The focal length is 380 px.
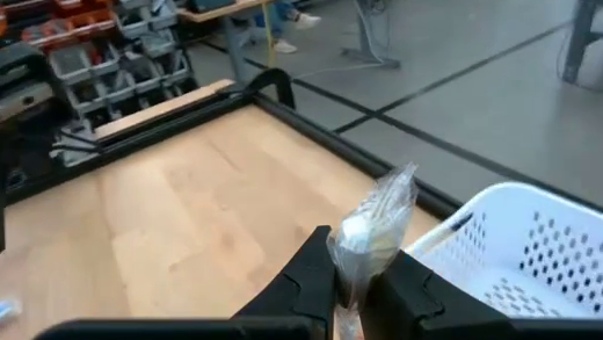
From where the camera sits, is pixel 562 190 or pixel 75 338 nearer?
pixel 75 338

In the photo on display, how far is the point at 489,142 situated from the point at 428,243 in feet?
6.16

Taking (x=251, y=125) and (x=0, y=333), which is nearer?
(x=0, y=333)

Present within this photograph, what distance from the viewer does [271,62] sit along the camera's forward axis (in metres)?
3.51

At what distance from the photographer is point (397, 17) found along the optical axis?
4.02m

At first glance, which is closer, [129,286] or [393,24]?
[129,286]

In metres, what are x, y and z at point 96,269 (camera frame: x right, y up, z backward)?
(-0.227, -0.111, -0.413)

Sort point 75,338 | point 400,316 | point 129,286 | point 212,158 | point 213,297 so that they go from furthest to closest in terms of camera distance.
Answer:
point 212,158 → point 129,286 → point 213,297 → point 400,316 → point 75,338

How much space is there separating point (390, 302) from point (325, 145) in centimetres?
47.0

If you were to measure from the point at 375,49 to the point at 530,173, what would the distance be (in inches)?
70.02

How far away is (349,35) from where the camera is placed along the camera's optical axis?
3783 mm

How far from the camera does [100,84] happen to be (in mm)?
1973

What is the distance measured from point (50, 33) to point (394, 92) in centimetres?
200.4

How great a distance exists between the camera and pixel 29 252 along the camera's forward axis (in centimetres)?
46.0

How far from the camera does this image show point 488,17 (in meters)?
3.51

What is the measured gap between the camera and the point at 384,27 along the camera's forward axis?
3.14m

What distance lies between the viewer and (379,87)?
8.806 feet

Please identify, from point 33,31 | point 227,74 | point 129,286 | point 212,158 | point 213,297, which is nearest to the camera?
point 213,297

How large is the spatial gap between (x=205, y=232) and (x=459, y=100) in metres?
2.23

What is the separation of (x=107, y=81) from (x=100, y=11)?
1.145ft

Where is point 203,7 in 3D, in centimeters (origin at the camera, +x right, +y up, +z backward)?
(-52.8, 87.5, -203.3)

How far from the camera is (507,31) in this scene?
312.6 cm

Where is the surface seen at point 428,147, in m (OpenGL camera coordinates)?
(0.662, 0.114, -1.951)
